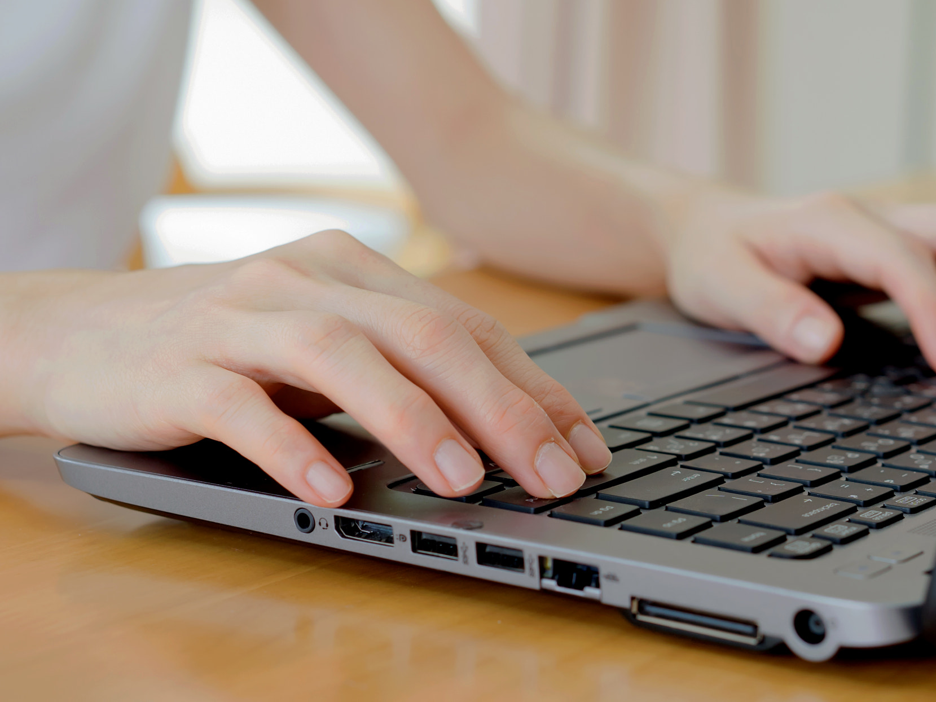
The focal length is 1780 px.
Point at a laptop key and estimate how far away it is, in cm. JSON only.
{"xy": [662, 487], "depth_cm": 45.8}
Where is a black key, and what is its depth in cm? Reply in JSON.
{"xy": [763, 386], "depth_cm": 60.1}
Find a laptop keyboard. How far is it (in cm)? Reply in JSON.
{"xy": [768, 465], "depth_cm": 48.5}
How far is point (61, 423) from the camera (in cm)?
51.3
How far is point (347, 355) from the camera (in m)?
0.466
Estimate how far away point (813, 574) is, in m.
0.401
